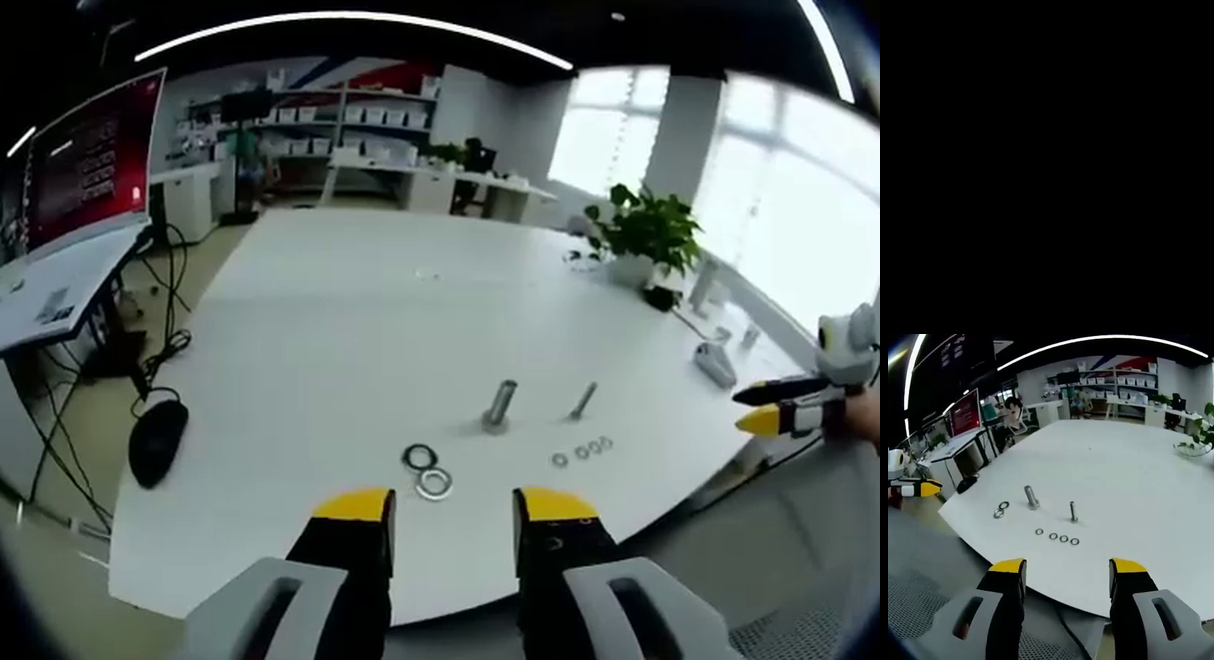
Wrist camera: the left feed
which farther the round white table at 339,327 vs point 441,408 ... the round white table at 339,327
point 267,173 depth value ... 359.4cm
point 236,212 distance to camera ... 316.9cm
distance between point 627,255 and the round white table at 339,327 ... 90.6cm
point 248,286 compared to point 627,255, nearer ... point 248,286
